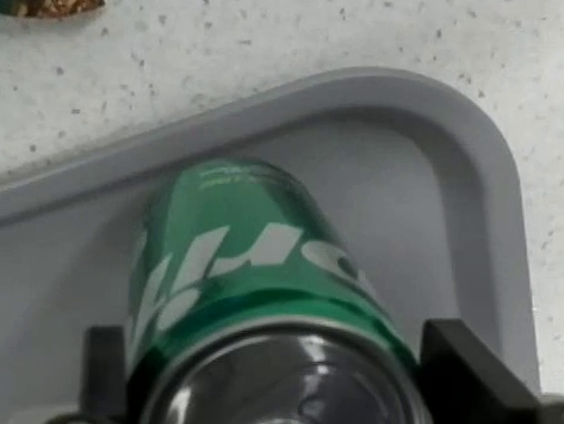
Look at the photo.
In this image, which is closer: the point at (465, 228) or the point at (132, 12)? point at (132, 12)
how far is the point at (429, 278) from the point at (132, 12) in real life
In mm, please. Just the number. 140
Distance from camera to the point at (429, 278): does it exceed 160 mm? Yes
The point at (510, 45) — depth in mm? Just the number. 289
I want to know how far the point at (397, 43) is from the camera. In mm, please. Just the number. 280
